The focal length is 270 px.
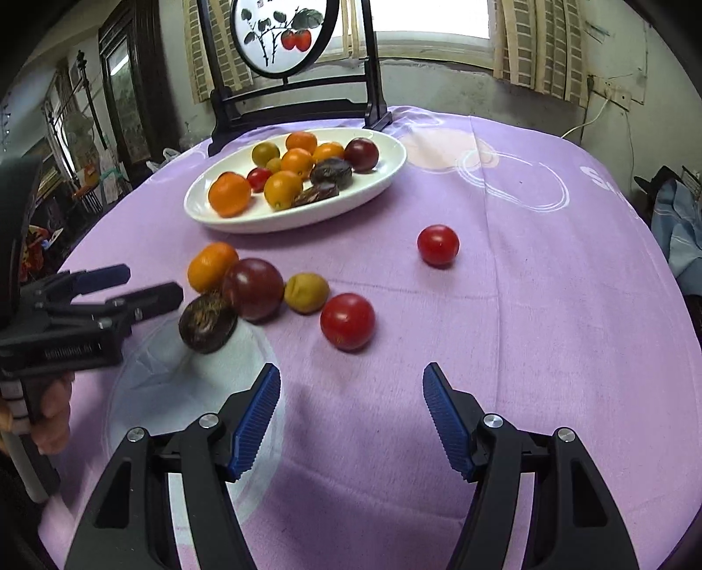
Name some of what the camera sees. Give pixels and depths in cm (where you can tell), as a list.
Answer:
- black wooden stand [302, 113]: 41.9 cm
- small yellow fruit [306, 292]: 16.2 cm
- brown wrinkled fruit [207, 322]: 15.4 cm
- white plate [386, 175]
- dark plum [254, 288]: 15.3 cm

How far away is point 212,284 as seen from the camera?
0.559 ft

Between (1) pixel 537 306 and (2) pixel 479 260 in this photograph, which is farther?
(2) pixel 479 260

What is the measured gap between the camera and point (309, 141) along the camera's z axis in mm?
320

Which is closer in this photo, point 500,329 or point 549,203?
point 500,329

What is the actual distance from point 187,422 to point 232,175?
22.7 centimetres

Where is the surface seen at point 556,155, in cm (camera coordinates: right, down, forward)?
(32.9, -23.2, 29.7)

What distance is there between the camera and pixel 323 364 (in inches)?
5.90

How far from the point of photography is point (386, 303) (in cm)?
17.4

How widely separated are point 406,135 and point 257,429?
426 mm

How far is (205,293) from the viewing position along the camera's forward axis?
17.0 cm

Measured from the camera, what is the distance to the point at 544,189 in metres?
0.238

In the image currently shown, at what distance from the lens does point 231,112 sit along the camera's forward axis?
0.456m

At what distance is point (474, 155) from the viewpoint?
290 millimetres

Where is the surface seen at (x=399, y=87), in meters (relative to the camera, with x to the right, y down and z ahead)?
(0.180, -0.799, 0.779)

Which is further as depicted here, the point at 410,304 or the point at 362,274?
the point at 362,274

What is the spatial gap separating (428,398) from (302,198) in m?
0.174

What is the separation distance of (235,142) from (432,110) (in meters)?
0.754
